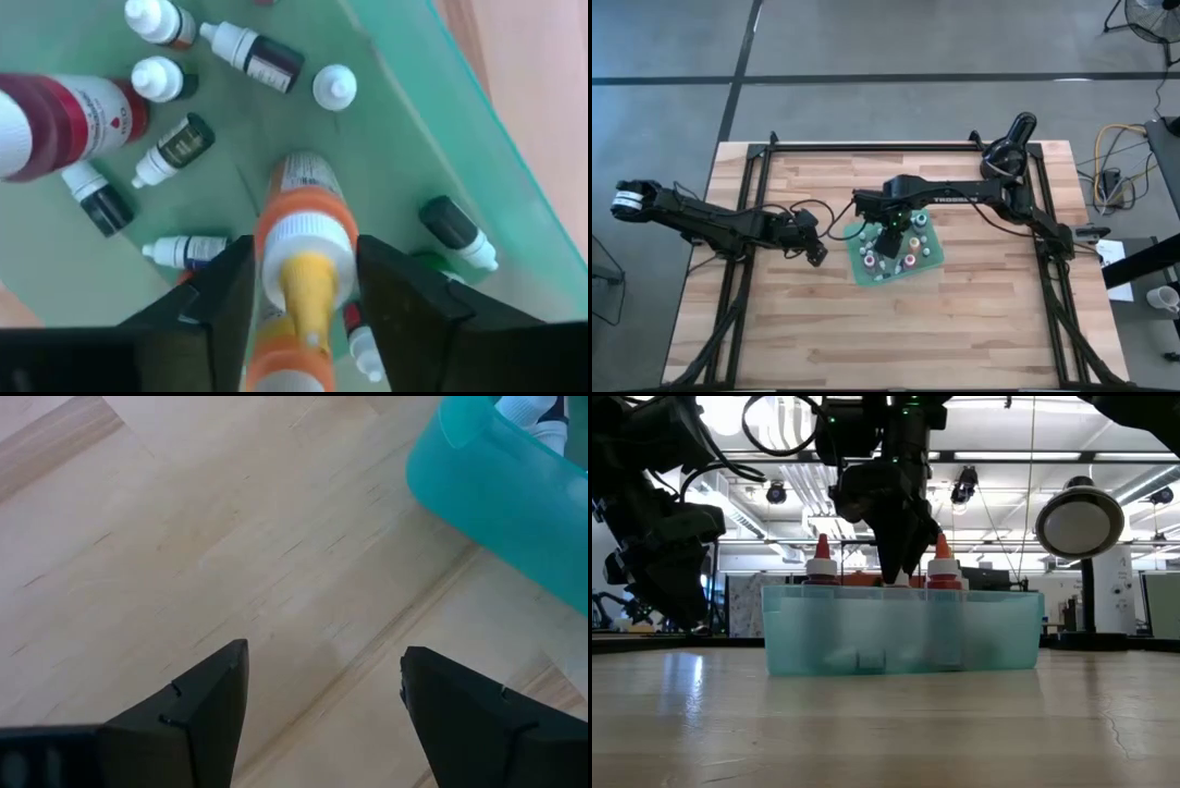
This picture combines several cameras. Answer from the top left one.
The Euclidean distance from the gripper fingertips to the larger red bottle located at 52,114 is 3.7 inches.
